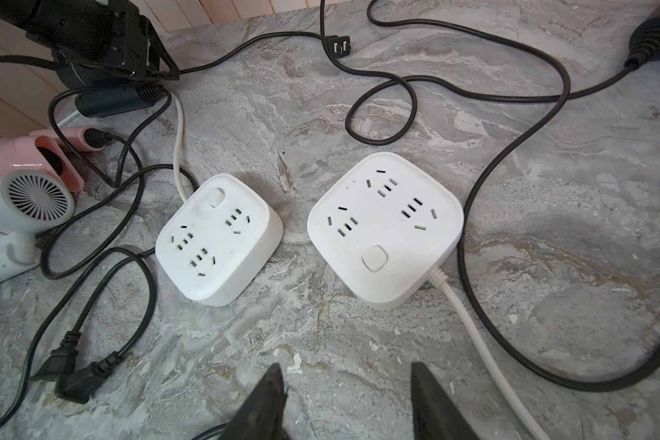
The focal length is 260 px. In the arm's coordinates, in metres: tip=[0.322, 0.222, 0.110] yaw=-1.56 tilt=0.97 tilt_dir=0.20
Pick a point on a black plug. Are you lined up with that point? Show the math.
Black plug: at (77, 385)
Where the gripper would land if lowered straight down: (387, 377)
Error right in the image ≈ -0.253 m
Error up in the image ≈ -0.008 m
Image right, in the arm's axes = (cos(yaw), sin(yaw)) = (cos(-1.56), sin(-1.56)) = (0.011, -1.000)
Image up, in the arm's axes = (-sin(yaw), cos(yaw)) = (1.000, 0.011)
Move = error right × image right + error up × image up = -0.253 × (0.011, -1.000) + (-0.008) × (1.000, 0.011) = (-0.011, 0.253) m
Goal = tip + move = (0.322, 0.222) + (-0.011, 0.253) = (0.311, 0.475) m
Length of the move = √((-0.011)² + 0.253²) = 0.253 m
Lined up (within 0.02 m)? 0.253 ≥ 0.02, so no
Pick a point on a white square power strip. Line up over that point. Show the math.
White square power strip: at (220, 238)
Where the gripper would land if lowered straight down: (387, 377)
Error right in the image ≈ -0.133 m
Error up in the image ≈ 0.097 m
Image right, in the arm's axes = (cos(yaw), sin(yaw)) = (cos(-1.56), sin(-1.56)) = (0.011, -1.000)
Image up, in the arm's axes = (-sin(yaw), cos(yaw)) = (1.000, 0.011)
Move = error right × image right + error up × image up = -0.133 × (0.011, -1.000) + 0.097 × (1.000, 0.011) = (0.096, 0.134) m
Goal = tip + move = (0.322, 0.222) + (0.096, 0.134) = (0.418, 0.356) m
Length of the move = √(0.096² + 0.134²) = 0.165 m
Lined up before moving (within 0.02 m)? 0.165 ≥ 0.02, so no
